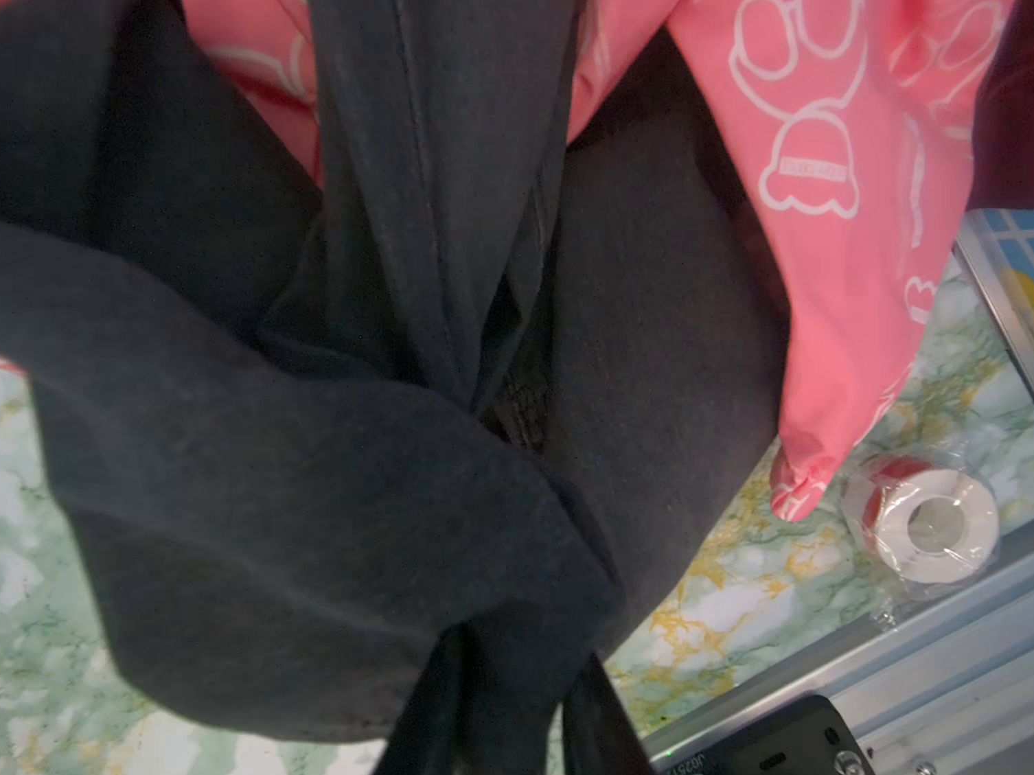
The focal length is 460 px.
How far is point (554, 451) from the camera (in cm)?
16.6
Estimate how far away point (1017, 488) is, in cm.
24.2
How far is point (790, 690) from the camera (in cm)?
26.1
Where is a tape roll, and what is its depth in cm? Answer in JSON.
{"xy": [923, 510], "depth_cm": 22.1}
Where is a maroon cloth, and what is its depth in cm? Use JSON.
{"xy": [1033, 103], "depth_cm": 21.5}
